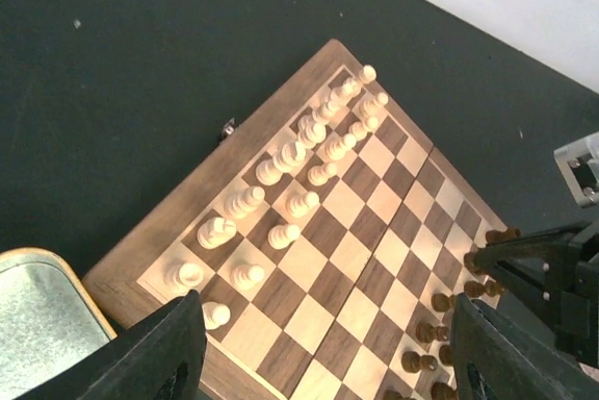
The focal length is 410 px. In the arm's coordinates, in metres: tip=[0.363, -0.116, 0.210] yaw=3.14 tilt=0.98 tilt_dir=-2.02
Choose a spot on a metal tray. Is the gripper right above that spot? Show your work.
Metal tray: pixel (49, 324)
Where the gripper would land: (158, 336)
Error right in the picture ~ -0.060 m
Error up in the picture ~ 0.005 m
Picture right, in the arm's axes = (cos(yaw), sin(yaw)) = (cos(3.14), sin(3.14)) = (-1.000, 0.002)
Picture up, in the arm's axes = (-sin(yaw), cos(yaw)) = (-0.002, -1.000)
Move = error right * picture right + error up * picture up = -0.060 * (-1.000, 0.002) + 0.005 * (-0.002, -1.000) = (0.060, -0.005) m
Goal = tip + move = (0.363, -0.116) + (0.060, -0.005) = (0.423, -0.121) m
Length of the move = sqrt(0.060**2 + (-0.005)**2) = 0.060 m
Lined up (within 0.02 m)? 0.060 >= 0.02, so no
